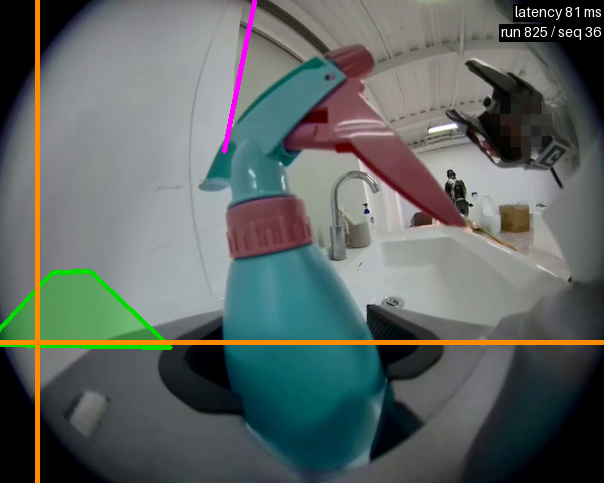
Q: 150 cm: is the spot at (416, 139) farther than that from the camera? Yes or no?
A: yes
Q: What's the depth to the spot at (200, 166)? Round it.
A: 21 cm
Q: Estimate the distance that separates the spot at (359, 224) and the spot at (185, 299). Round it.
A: 57 cm
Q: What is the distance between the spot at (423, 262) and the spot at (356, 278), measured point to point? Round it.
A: 39 cm
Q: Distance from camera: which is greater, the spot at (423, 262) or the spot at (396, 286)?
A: the spot at (423, 262)
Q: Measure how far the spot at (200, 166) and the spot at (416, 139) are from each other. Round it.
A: 499 cm
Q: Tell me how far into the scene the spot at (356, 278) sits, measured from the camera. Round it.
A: 40 cm
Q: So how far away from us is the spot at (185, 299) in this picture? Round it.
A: 18 cm
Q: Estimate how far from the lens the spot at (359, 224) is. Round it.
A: 54 cm
